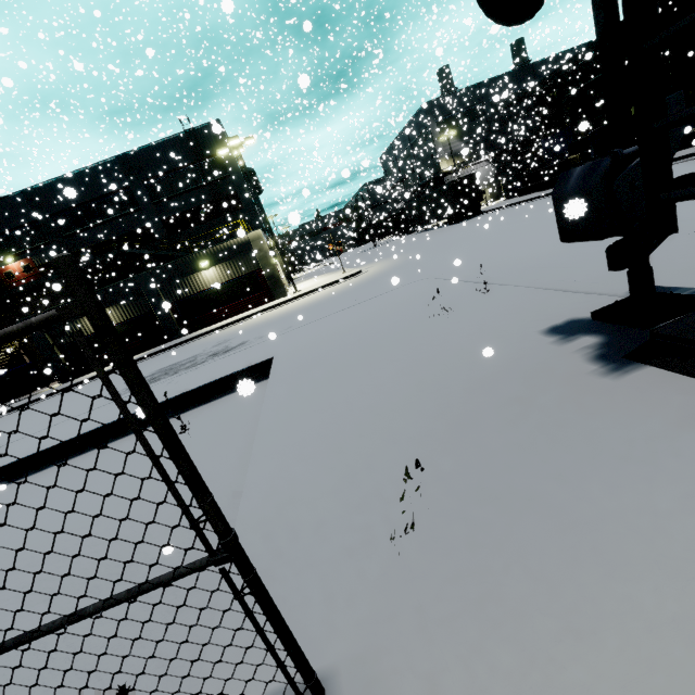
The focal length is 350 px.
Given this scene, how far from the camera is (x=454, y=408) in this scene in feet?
11.1

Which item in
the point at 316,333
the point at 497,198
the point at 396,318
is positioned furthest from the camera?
the point at 497,198

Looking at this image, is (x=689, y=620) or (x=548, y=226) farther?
(x=548, y=226)

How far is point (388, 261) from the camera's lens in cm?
2448

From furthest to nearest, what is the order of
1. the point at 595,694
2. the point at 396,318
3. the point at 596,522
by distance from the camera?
the point at 396,318 > the point at 596,522 > the point at 595,694

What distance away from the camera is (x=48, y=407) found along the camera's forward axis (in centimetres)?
1723

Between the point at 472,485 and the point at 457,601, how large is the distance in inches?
31.5

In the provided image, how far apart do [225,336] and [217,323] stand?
7.61m

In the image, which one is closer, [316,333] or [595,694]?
[595,694]

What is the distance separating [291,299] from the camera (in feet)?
72.7

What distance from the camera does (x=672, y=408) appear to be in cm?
243

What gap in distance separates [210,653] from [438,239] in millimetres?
27333

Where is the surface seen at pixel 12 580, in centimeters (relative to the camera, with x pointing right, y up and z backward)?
(-409, -285, -425)

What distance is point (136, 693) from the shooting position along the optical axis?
2070 millimetres

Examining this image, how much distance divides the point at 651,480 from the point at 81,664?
3.86m

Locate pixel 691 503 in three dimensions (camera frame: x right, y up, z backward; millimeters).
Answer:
(1773, -804, -1793)

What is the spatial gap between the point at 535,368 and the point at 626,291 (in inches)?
81.7

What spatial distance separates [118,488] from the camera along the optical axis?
5.74m

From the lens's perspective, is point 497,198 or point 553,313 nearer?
point 553,313

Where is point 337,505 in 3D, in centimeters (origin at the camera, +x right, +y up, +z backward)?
(-8, -124, -274)

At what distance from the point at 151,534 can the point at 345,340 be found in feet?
15.2

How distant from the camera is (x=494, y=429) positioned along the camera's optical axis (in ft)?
9.51

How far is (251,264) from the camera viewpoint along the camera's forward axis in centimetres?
2455
